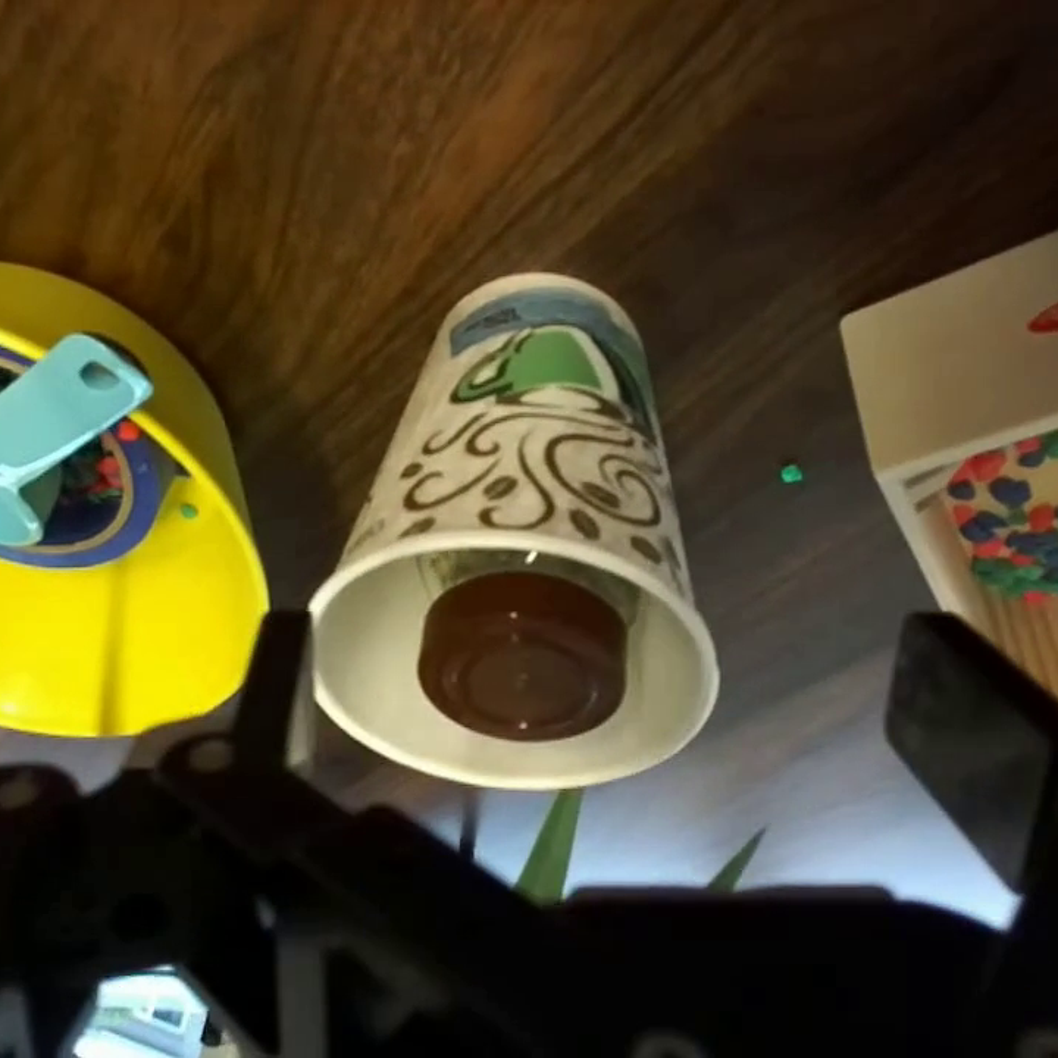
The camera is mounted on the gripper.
1. So how long's the cup at 545,447, in centimeters? A rough figure will do.
12cm
2. Planning a pinch grasp on the cup at 545,447: how wide is it, in centimeters? A rough figure will do.
8cm
3. Need the farther of the table at 347,132 and the brown-capped bottle at 525,657 from the camera.
the table
4. The cup at 545,447 is how far from the camera, in centimeters? A rough figure will do.
23cm
